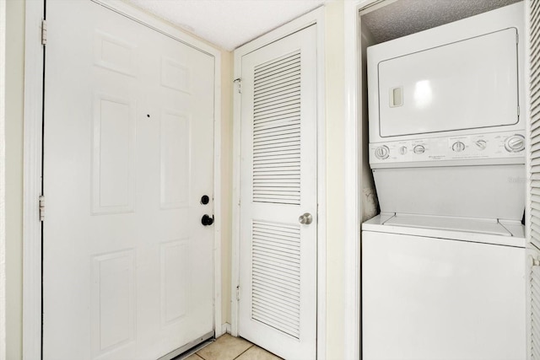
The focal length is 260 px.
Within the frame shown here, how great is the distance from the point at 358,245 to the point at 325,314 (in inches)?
19.7

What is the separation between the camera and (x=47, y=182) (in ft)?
4.16

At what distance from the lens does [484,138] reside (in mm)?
1191

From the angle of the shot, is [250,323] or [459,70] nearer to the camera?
[459,70]

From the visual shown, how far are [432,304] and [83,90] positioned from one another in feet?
6.55

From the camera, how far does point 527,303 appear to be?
3.22 feet

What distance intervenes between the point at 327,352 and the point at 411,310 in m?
0.63

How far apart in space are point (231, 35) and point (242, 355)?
227 cm

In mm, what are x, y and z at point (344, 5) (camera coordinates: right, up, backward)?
(428, 1000, -1508)

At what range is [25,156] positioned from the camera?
1.20 metres

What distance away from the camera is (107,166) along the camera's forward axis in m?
1.47

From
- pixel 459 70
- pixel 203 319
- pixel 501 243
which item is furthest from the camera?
pixel 203 319

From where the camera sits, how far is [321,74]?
1612 mm

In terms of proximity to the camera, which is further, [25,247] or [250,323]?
[250,323]

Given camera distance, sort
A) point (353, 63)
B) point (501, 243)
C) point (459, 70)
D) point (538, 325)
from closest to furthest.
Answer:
point (538, 325)
point (501, 243)
point (459, 70)
point (353, 63)

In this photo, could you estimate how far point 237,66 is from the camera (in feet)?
6.86

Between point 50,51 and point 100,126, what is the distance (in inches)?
15.4

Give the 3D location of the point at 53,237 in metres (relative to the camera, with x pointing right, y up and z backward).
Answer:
(-1.06, -0.28, -1.29)

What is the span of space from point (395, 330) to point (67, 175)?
1.79 m

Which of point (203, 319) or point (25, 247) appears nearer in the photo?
point (25, 247)

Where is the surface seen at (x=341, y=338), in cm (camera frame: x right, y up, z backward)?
(41, -91, -151)

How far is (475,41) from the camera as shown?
1.21m

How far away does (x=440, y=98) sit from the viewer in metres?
1.29
